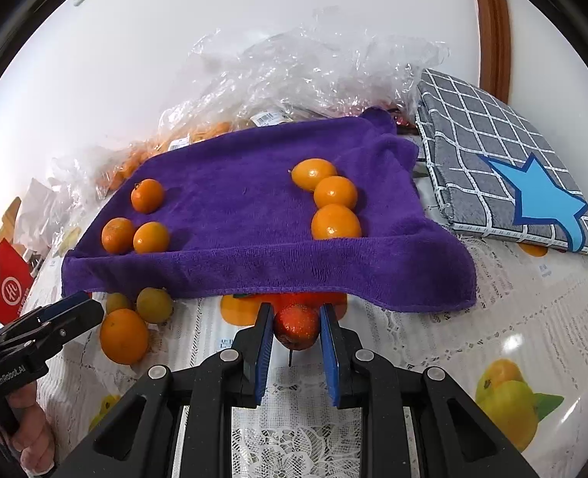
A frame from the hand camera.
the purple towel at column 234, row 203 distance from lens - 221 mm
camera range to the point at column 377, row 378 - 63 mm
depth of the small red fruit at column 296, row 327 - 104 mm
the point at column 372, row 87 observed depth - 256 mm
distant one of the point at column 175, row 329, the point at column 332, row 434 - The point at column 175, row 329
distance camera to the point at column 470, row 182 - 164 mm
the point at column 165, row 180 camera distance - 291 mm
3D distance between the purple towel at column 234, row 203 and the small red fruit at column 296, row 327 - 150 mm
